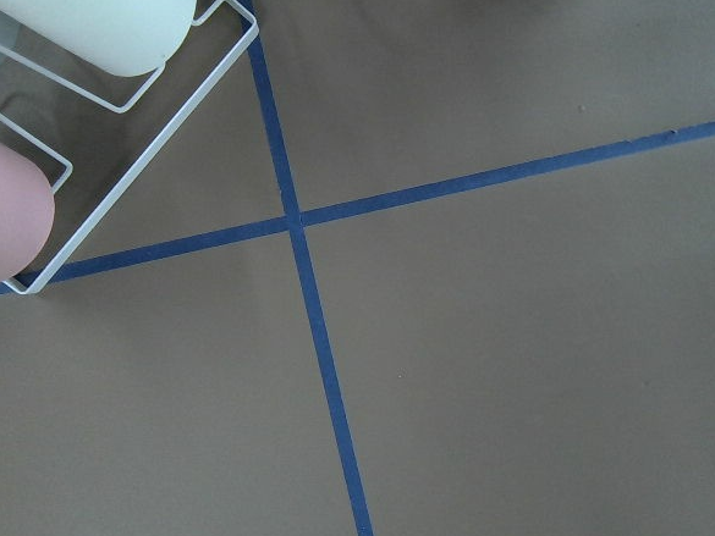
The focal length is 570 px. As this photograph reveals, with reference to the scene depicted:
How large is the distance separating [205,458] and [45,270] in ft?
0.517

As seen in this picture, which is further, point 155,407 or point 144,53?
point 155,407

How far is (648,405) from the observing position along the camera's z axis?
38.6 cm

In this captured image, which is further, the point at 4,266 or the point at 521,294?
the point at 521,294

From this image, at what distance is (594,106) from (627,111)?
2.4cm

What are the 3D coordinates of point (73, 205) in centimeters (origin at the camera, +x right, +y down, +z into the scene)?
(-18.3, -4.0, 37.0)

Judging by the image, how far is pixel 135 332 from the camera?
37.2 cm

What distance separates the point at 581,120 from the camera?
38.6cm

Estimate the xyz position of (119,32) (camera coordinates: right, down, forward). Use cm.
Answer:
(-10.8, -10.7, 25.9)

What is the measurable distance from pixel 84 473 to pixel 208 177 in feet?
0.678

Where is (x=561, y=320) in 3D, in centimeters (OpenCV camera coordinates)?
(13.9, 3.6, 38.5)

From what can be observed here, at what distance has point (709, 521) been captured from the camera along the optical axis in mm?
387

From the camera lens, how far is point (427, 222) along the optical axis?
38.1 centimetres

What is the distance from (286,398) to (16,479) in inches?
7.03

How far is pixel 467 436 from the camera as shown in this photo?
38.1 cm

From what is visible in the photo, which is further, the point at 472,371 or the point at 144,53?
the point at 472,371

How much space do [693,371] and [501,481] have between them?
0.503 ft

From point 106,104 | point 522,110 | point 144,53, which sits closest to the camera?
point 144,53

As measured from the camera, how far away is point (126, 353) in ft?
1.218

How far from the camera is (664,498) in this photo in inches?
15.20

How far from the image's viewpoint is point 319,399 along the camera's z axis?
377mm

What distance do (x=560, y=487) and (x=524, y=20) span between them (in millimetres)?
320

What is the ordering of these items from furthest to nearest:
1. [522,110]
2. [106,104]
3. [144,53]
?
[522,110]
[106,104]
[144,53]
